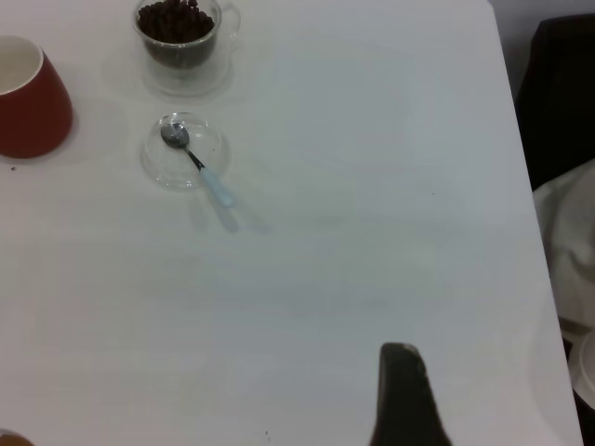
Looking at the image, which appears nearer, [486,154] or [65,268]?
[65,268]

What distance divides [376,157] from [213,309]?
234 millimetres

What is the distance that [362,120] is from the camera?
2.020 feet

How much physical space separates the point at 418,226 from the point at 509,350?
138 mm

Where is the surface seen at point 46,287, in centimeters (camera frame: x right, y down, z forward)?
(-21.4, 5.1, 49.5)

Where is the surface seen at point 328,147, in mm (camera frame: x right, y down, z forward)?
(38, -85, 594)

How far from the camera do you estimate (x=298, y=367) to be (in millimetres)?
470

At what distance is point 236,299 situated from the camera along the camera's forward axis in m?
0.50

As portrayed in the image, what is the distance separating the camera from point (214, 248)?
1.720 ft

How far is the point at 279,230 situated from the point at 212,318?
0.11m

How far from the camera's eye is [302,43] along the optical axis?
0.67 metres

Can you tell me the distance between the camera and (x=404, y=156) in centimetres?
59.2

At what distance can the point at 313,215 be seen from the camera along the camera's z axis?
54.9 centimetres

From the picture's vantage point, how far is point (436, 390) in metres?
0.47

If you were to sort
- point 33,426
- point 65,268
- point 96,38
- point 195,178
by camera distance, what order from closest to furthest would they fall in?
point 33,426, point 65,268, point 195,178, point 96,38

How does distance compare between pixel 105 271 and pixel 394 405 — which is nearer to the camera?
pixel 394 405

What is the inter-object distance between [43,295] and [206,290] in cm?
13.9

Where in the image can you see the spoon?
(197,166)
